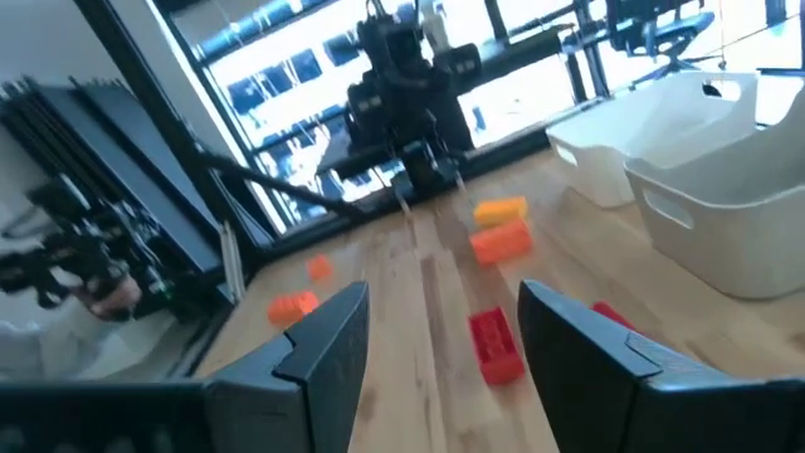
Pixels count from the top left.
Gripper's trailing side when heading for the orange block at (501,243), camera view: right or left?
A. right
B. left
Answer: B
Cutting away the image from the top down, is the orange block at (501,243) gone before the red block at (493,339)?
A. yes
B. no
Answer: A
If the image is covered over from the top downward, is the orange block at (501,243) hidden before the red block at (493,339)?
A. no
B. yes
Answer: B
